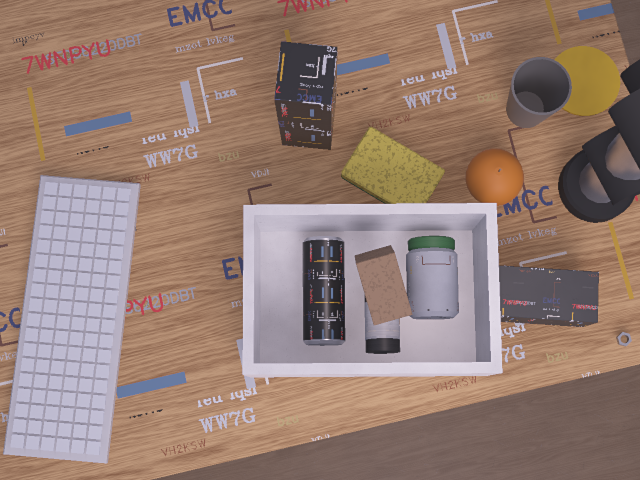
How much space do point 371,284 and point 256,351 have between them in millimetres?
172

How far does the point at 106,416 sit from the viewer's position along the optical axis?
1.265 meters

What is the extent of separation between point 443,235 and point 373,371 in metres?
0.235

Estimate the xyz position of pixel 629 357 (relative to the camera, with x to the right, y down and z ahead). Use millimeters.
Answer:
(394, 150, 1287)

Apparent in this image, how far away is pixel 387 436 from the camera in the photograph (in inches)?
86.47

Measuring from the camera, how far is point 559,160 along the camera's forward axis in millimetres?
1328

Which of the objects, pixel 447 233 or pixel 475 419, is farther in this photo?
pixel 475 419

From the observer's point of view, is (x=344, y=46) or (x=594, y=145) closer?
(x=594, y=145)

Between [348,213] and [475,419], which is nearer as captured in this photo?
[348,213]

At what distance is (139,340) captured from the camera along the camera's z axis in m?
1.294

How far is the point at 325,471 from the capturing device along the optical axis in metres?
2.185

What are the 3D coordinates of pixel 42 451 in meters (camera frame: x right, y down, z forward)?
(-0.346, 0.264, 1.259)

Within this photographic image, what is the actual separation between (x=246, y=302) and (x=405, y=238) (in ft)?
0.811

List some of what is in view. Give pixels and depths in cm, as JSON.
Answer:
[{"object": "jar", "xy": [432, 277], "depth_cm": 123.7}, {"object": "coaster", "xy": [589, 80], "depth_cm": 134.2}]

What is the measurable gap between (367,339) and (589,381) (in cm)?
112.3

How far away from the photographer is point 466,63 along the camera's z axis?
1.351 metres

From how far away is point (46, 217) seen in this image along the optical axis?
1.303 metres

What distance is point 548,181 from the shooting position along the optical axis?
52.13 inches
